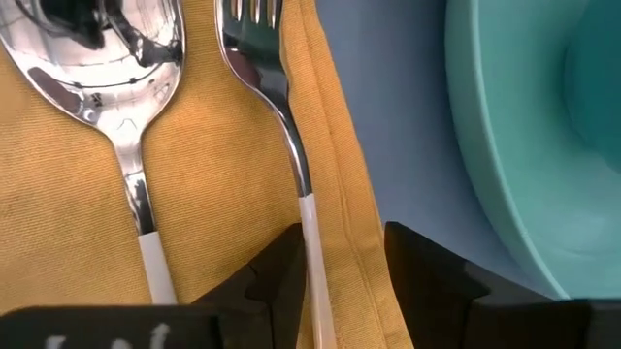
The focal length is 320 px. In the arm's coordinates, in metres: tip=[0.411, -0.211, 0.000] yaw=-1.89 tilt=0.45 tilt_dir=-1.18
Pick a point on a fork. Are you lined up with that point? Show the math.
Fork: at (254, 58)
Spot straight below the gripper: (342, 232)
Offset right in the image ≈ -0.030 m
Offset up in the image ≈ 0.055 m
Image right, in the arm's axes = (cos(yaw), sin(yaw)) = (cos(-1.89), sin(-1.89)) = (-0.314, -0.949)
Image up, in the arm's axes = (-sin(yaw), cos(yaw)) = (0.949, -0.314)
Move = offset right × image right + offset up × image up = -0.030 × (-0.314, -0.949) + 0.055 × (0.949, -0.314) = (0.062, 0.011) m
Target = tip + move = (0.411, -0.211) + (0.062, 0.011) = (0.473, -0.200) m
Distance to move = √(0.062² + 0.011²) = 0.063 m
Lined up (within 0.02 m)? 0.063 ≥ 0.02, so no
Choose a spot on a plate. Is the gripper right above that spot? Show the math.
Plate: at (524, 116)
Spot straight below the gripper: (342, 232)
Offset right in the image ≈ 0.080 m
Offset up in the image ≈ 0.043 m
Image right, in the arm's axes = (cos(yaw), sin(yaw)) = (cos(-1.89), sin(-1.89)) = (-0.314, -0.949)
Image up, in the arm's axes = (-sin(yaw), cos(yaw)) = (0.949, -0.314)
Move = offset right × image right + offset up × image up = 0.080 × (-0.314, -0.949) + 0.043 × (0.949, -0.314) = (0.016, -0.089) m
Target = tip + move = (0.411, -0.211) + (0.016, -0.089) = (0.427, -0.300) m
Distance to move = √(0.016² + (-0.089)²) = 0.090 m
Lined up (within 0.02 m)? 0.090 ≥ 0.02, so no
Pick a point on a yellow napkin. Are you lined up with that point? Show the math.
Yellow napkin: at (214, 174)
Spot straight below the gripper: (342, 232)
Offset right in the image ≈ -0.043 m
Offset up in the image ≈ 0.021 m
Image right, in the arm's axes = (cos(yaw), sin(yaw)) = (cos(-1.89), sin(-1.89)) = (-0.314, -0.949)
Image up, in the arm's axes = (-sin(yaw), cos(yaw)) = (0.949, -0.314)
Move = offset right × image right + offset up × image up = -0.043 × (-0.314, -0.949) + 0.021 × (0.949, -0.314) = (0.033, 0.034) m
Target = tip + move = (0.411, -0.211) + (0.033, 0.034) = (0.444, -0.177) m
Distance to move = √(0.033² + 0.034²) = 0.047 m
Lined up (within 0.02 m)? 0.047 ≥ 0.02, so no
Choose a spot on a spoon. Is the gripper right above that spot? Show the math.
Spoon: at (117, 88)
Spot straight below the gripper: (342, 232)
Offset right in the image ≈ -0.068 m
Offset up in the image ≈ 0.045 m
Image right, in the arm's axes = (cos(yaw), sin(yaw)) = (cos(-1.89), sin(-1.89)) = (-0.314, -0.949)
Image up, in the arm's axes = (-sin(yaw), cos(yaw)) = (0.949, -0.314)
Move = offset right × image right + offset up × image up = -0.068 × (-0.314, -0.949) + 0.045 × (0.949, -0.314) = (0.064, 0.050) m
Target = tip + move = (0.411, -0.211) + (0.064, 0.050) = (0.475, -0.161) m
Distance to move = √(0.064² + 0.050²) = 0.081 m
Lined up (within 0.02 m)? 0.081 ≥ 0.02, so no
